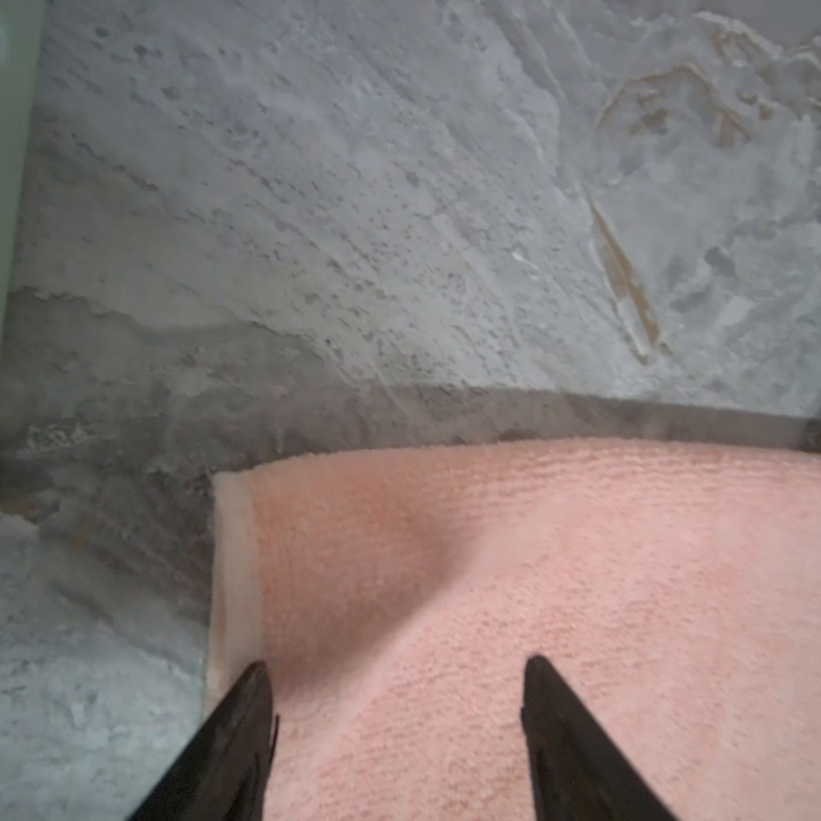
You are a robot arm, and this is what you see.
From the fingertips, the distance to the pink towel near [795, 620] comes to 17.1cm.
